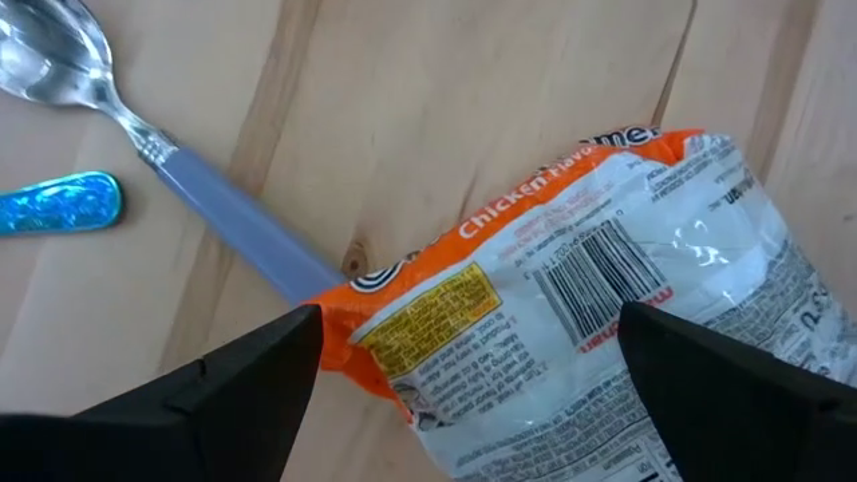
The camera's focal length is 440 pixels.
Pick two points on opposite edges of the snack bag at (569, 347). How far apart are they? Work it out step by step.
Real size ~ 11.3 cm
Edge pixels: (418, 436), (784, 223)
Size in the image = sqrt((784 - 418)**2 + (436 - 223)**2) = 423 px
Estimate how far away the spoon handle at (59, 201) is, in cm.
13.5
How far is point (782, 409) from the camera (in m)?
0.063
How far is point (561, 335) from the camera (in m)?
0.102
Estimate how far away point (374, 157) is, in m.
0.140
